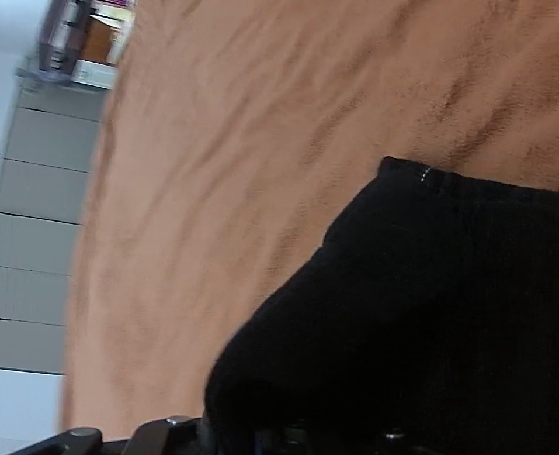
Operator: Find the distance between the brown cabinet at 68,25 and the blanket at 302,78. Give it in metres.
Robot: About 2.008 m, straight-line.
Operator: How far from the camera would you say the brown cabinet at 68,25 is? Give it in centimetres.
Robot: 179.5 cm from the camera.
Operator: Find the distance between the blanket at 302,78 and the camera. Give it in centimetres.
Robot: 31.2 cm, roughly.
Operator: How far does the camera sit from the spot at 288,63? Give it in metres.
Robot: The depth is 0.333 m.
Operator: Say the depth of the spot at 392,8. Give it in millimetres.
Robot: Its depth is about 241 mm.
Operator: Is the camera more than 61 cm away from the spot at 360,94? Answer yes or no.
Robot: no
